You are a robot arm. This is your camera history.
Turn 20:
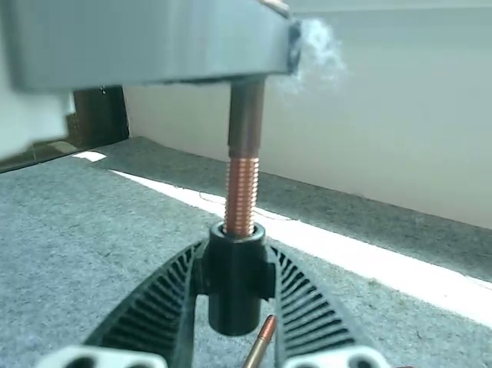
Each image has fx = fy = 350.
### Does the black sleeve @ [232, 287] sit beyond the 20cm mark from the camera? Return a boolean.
false

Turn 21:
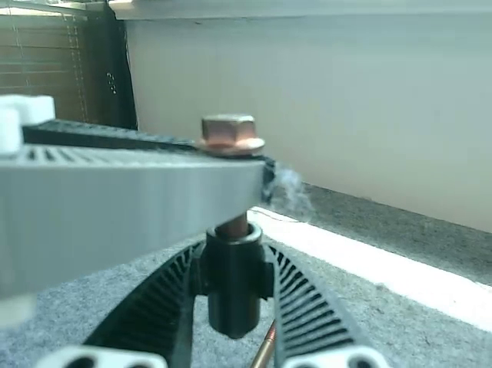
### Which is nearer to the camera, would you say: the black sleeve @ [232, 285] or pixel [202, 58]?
the black sleeve @ [232, 285]

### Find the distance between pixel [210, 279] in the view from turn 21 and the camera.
~11.9cm

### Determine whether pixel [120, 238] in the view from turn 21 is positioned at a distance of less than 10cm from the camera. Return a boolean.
true

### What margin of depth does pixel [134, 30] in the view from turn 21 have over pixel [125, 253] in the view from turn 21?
~62.7cm

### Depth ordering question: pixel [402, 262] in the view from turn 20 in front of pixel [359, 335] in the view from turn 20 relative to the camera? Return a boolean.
false

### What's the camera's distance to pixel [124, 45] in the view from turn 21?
~72.0cm

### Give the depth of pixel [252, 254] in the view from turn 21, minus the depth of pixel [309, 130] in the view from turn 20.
-40.5cm

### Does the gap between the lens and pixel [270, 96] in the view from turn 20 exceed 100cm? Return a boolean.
false

